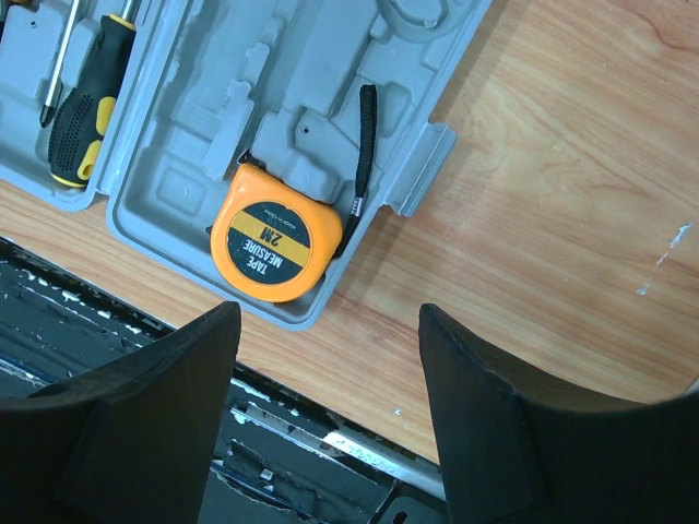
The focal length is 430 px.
- If the left half of the photo were blacked out, could you still see the yellow-and-black screwdriver at (83,117)?
= no
- Measuring x from the photo's centre, increasing to the right, is the thin screwdriver at (55,87)'s horizontal error positive or negative?
= negative
